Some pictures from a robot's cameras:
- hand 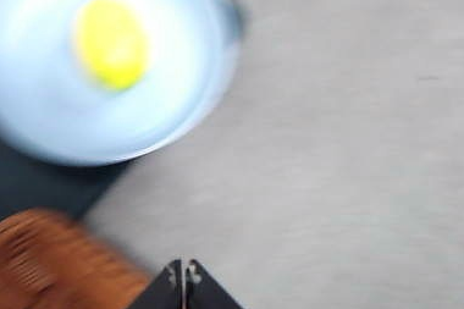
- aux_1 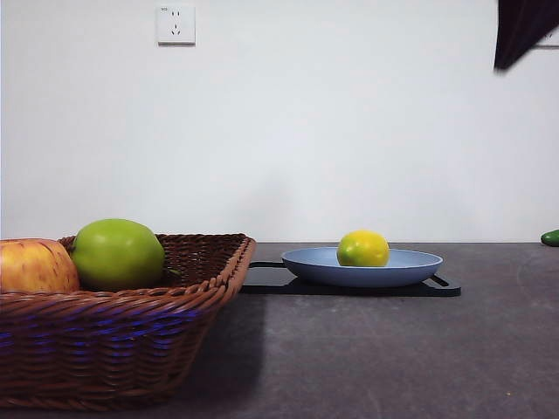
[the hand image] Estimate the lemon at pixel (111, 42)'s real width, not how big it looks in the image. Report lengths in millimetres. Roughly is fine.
54

